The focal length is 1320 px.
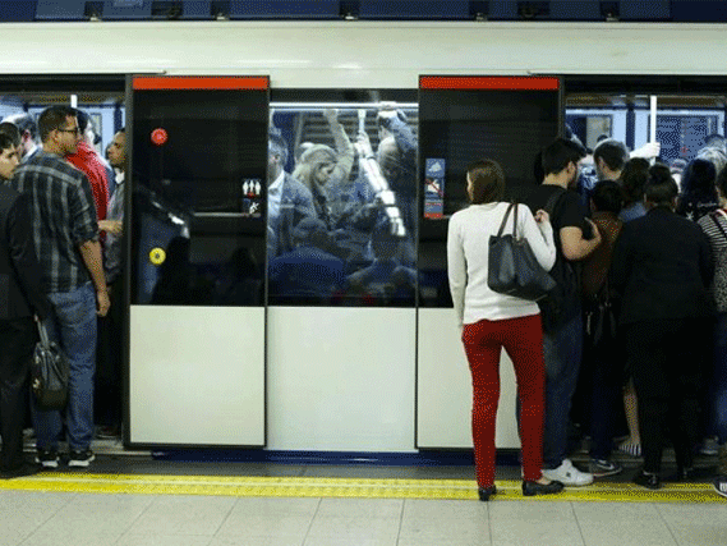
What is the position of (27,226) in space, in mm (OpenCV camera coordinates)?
(-1557, -213, 6146)

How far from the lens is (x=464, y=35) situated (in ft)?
21.2

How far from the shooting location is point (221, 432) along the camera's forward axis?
6510mm

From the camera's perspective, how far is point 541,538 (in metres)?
5.19

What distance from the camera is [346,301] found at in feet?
21.2

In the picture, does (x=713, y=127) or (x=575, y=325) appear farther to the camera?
(x=713, y=127)

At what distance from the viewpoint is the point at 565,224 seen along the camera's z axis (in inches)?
233

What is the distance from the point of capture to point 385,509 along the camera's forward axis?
5.66 meters

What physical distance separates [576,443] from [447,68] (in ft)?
6.71

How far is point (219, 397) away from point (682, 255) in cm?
232

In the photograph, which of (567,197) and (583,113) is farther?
(583,113)

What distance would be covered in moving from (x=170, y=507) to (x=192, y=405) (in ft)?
2.95

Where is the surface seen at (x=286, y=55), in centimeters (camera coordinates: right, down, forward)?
(-38, -107, 651)

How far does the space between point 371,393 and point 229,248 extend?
99cm

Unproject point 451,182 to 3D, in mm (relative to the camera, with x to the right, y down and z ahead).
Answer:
(431, -443, 6465)

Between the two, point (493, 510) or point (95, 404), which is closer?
point (493, 510)

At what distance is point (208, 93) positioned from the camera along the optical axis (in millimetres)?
6538

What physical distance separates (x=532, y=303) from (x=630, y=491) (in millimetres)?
1032

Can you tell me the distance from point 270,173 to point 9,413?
1.69 m

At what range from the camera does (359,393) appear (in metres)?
6.44

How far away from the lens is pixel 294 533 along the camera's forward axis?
17.3ft
